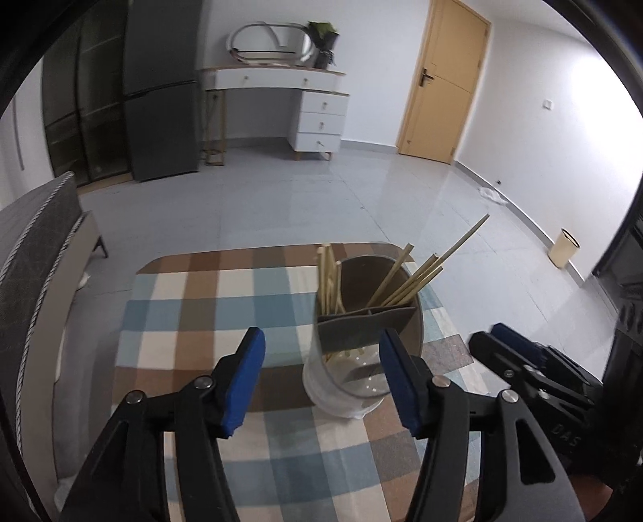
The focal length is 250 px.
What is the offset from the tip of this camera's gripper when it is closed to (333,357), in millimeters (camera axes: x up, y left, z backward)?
(-51, -14, -112)

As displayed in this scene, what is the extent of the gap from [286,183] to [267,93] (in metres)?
0.94

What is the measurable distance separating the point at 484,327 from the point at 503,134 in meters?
2.36

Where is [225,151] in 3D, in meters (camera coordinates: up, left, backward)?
(0.985, 0.763, -1.718)

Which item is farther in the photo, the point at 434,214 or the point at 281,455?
the point at 434,214

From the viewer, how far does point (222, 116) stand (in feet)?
4.71

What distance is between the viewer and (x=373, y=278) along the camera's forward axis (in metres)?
0.24

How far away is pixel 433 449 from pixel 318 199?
1382 mm

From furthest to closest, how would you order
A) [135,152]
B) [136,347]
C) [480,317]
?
[135,152], [480,317], [136,347]

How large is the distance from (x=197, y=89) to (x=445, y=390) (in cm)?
171.0

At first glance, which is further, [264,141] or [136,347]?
[264,141]

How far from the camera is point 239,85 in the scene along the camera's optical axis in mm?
1122

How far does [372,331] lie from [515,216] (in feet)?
8.74

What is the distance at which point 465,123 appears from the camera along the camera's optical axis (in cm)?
220.3

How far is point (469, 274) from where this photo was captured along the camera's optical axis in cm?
109.6

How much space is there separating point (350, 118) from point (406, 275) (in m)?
2.25

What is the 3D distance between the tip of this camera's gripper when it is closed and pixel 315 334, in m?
0.08

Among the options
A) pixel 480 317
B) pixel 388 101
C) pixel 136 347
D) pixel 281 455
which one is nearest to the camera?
pixel 281 455

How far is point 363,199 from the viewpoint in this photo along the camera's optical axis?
4.721 ft

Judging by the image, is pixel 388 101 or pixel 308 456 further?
pixel 388 101

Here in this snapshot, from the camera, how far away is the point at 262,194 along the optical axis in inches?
51.62

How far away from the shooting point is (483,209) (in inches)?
70.06

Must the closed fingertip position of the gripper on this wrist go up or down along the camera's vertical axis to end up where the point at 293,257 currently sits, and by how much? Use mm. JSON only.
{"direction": "up", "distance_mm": 67}

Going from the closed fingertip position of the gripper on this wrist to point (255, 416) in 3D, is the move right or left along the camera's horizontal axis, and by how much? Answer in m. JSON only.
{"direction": "left", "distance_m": 0.081}

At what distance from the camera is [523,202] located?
1.84 m

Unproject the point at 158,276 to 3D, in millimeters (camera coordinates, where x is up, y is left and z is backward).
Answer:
(-5, 302, -391)

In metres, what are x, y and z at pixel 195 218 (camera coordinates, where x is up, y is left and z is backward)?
(0.271, 0.612, -1.085)
